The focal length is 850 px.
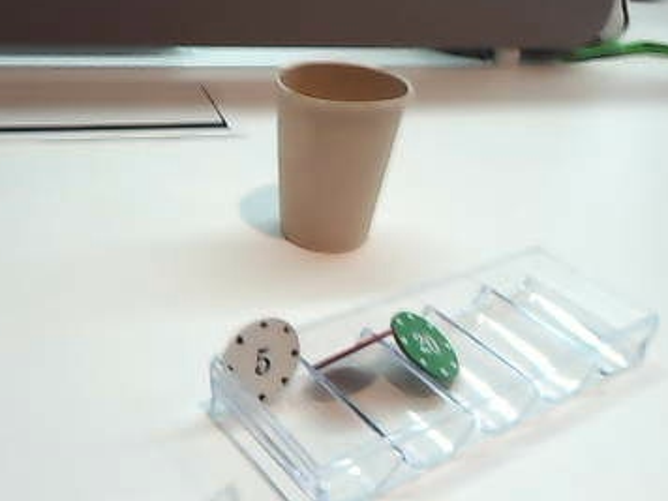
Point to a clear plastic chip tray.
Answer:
(554, 318)

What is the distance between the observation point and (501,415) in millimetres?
371

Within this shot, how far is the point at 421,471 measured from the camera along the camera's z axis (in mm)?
335

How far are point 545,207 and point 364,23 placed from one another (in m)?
0.28

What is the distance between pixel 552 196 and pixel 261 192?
200mm

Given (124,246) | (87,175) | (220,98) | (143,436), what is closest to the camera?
(143,436)

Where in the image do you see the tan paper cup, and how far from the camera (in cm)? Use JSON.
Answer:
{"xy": [338, 154], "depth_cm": 44.0}

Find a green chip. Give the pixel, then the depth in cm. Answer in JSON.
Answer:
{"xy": [426, 346], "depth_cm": 38.2}

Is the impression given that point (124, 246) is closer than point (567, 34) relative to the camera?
Yes

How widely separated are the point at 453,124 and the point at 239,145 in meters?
0.18

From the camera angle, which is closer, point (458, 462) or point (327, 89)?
point (458, 462)

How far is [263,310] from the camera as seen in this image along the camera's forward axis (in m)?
0.42

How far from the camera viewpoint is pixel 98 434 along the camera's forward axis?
33.3 centimetres

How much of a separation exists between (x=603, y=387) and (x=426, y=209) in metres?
0.18

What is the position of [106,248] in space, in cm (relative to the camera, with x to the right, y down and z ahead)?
(-12.2, -0.1, 45.4)

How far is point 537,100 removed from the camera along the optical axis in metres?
0.76

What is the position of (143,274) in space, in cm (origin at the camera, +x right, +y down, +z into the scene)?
(-9.8, 1.2, 43.6)

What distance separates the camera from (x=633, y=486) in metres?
0.34

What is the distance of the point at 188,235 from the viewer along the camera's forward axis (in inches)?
18.77

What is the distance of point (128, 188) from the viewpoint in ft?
1.70
